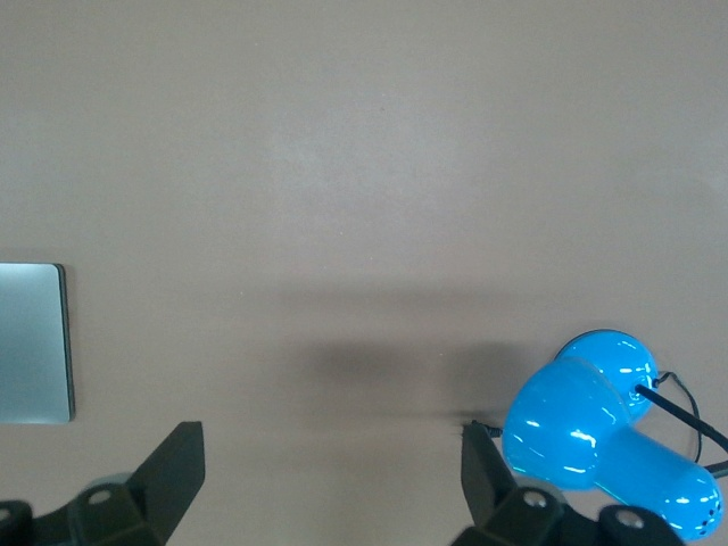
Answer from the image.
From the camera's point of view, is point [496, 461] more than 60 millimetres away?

Yes

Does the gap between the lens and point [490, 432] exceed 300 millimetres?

Yes

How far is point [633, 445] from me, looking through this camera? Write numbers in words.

Three hundred fourteen millimetres

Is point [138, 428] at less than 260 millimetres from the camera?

No

